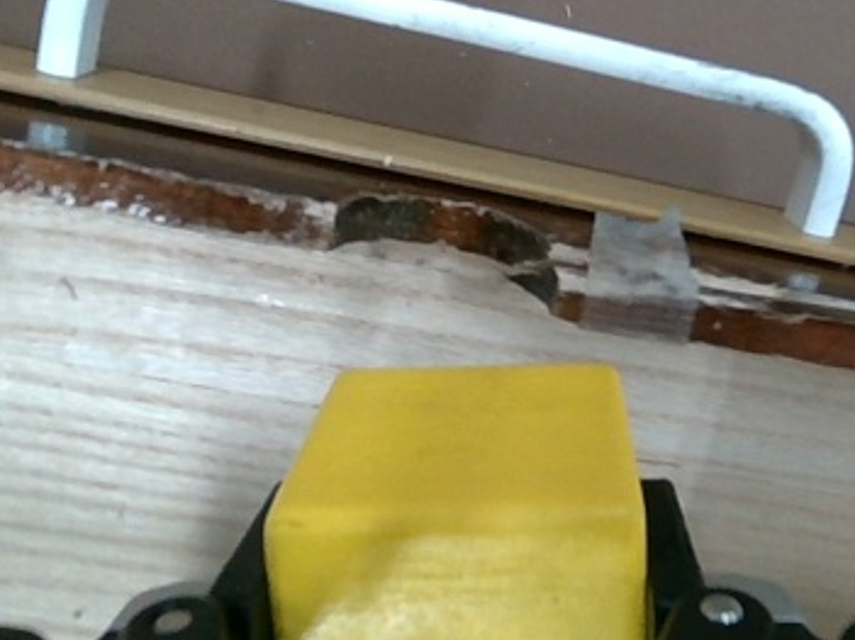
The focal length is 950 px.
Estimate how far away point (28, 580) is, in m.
0.240
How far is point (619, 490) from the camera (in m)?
0.129
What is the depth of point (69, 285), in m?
0.220
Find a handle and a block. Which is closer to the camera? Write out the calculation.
Handle: pixel (449, 20), depth ≈ 18.3 cm
Block: pixel (456, 580), depth ≈ 12.5 cm
Depths: 12.5 < 18.3
Answer: block
